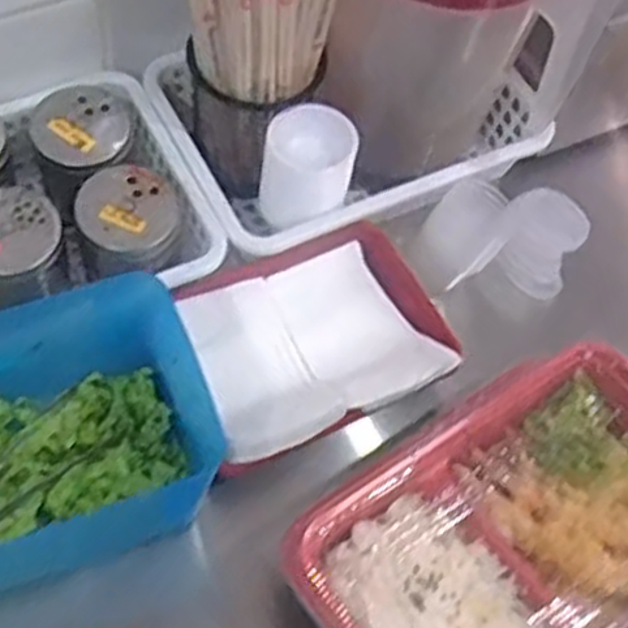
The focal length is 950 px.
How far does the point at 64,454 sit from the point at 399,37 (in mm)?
334

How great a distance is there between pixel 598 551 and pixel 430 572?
0.09 metres

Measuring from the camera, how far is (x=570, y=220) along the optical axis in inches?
25.94

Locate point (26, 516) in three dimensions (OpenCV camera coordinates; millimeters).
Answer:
(-163, 115, 524)

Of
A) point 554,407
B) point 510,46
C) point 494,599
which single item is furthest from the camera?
point 510,46

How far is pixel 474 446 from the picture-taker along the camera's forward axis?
1.776ft

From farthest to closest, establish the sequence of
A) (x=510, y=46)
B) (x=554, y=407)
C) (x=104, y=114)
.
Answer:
(x=510, y=46), (x=104, y=114), (x=554, y=407)

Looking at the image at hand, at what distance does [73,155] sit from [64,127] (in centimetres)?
1.9

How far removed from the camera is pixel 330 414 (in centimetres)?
54.7

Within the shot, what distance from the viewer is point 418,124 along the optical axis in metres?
0.67

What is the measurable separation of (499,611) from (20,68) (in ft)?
1.48

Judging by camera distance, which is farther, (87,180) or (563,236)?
(563,236)

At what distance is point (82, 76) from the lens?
25.19 inches

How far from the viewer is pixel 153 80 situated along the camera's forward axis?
65.5 centimetres

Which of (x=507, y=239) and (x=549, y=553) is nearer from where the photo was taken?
(x=549, y=553)

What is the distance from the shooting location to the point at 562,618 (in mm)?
474

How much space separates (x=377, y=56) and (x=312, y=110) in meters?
0.06

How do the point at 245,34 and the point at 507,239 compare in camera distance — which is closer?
the point at 245,34

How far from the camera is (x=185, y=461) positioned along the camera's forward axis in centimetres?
55.3

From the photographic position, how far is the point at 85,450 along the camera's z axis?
22.05 inches

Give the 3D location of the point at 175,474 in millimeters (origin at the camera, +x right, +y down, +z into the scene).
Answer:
(-81, 94, 546)

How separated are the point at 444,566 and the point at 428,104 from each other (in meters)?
0.33

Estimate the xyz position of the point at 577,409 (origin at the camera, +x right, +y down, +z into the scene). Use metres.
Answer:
(0.144, 0.053, 0.535)
